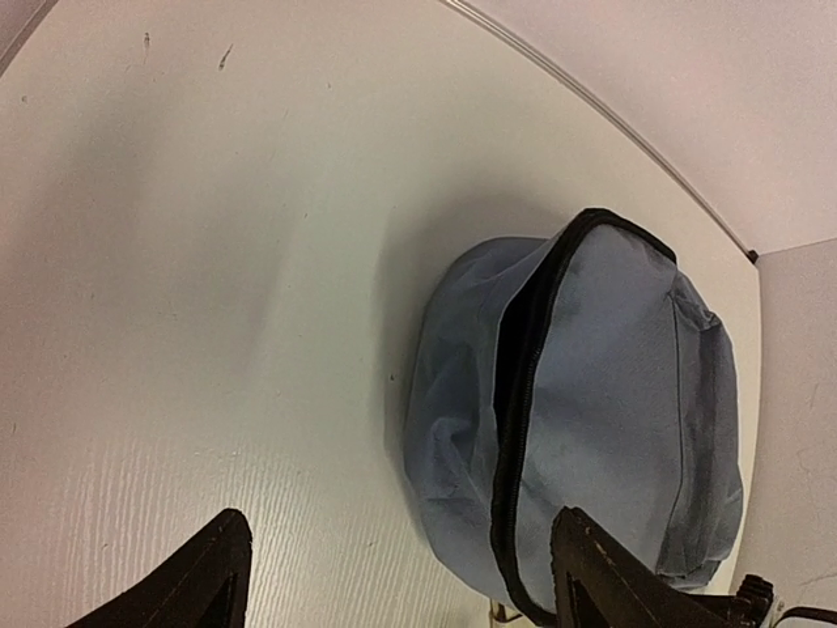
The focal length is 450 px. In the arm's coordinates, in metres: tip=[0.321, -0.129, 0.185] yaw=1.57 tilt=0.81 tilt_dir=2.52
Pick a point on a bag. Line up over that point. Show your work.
Bag: at (628, 393)
Going straight down, the gripper lands at: (250, 439)
Error right in the picture ≈ 0.202 m
Error up in the picture ≈ 0.025 m
Picture right, in the arm's axes = (cos(yaw), sin(yaw)) = (cos(1.57), sin(1.57)) = (0.001, 1.000)
Picture up, in the arm's axes = (-sin(yaw), cos(yaw)) = (-1.000, 0.001)
Move = error right × picture right + error up × picture up = 0.202 × (0.001, 1.000) + 0.025 × (-1.000, 0.001) = (-0.025, 0.202) m
Goal = tip + move = (0.321, -0.129) + (-0.025, 0.202) = (0.296, 0.073) m
Distance to move = √((-0.025)² + 0.202²) = 0.204 m
Already lined up (within 0.02 m)? 0.204 ≥ 0.02, so no
